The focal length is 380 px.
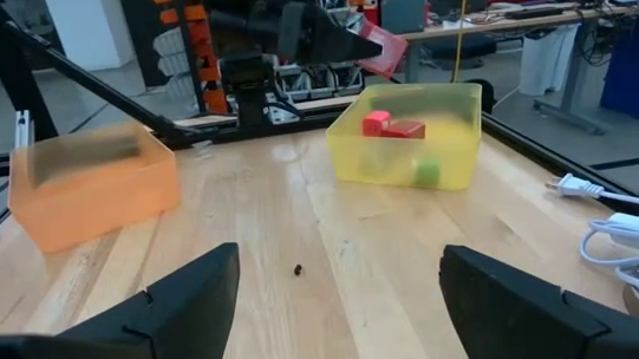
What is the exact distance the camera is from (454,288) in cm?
9.7

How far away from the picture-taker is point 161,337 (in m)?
0.059

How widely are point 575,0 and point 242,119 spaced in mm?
2704

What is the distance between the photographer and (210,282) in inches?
3.13

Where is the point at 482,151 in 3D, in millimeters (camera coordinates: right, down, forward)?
(232, -39, 558)

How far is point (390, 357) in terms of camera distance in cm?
26.8

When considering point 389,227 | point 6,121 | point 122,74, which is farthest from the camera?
point 122,74

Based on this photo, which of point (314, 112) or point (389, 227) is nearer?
point (389, 227)

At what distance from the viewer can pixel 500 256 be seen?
1.161 ft

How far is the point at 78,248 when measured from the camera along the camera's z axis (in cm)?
42.1

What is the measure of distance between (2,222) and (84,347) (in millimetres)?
610

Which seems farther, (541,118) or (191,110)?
(541,118)

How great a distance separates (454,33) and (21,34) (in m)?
2.120

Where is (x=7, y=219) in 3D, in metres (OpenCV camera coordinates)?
(-0.433, 0.055, 0.501)

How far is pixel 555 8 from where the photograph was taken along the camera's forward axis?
2389 millimetres

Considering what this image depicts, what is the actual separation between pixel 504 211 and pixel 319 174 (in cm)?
23.7

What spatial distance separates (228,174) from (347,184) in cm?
18.3

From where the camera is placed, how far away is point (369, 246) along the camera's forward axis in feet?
1.259

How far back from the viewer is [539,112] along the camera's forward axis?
3.110 meters

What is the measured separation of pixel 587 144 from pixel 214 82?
2.496m

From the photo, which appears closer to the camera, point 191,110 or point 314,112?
point 314,112

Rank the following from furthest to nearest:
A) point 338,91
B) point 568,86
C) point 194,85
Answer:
point 568,86, point 194,85, point 338,91

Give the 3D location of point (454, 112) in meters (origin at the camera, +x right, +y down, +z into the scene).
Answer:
(0.226, -0.112, 0.659)
